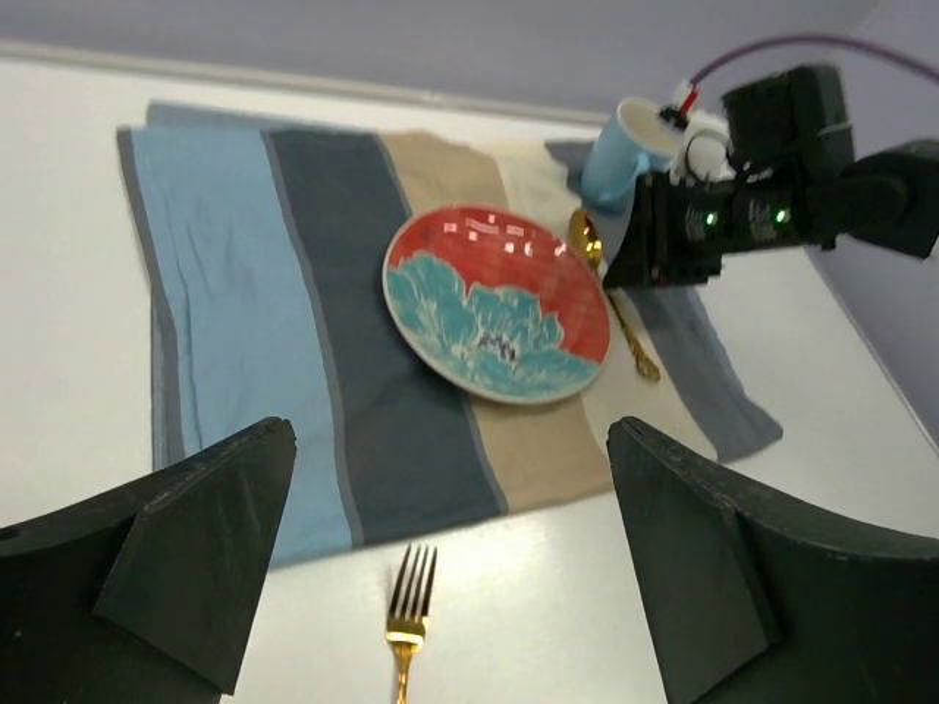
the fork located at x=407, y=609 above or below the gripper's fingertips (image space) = below
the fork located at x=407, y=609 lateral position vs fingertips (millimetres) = left by 38
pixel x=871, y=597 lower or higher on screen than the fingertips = lower
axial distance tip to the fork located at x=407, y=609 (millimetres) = 28
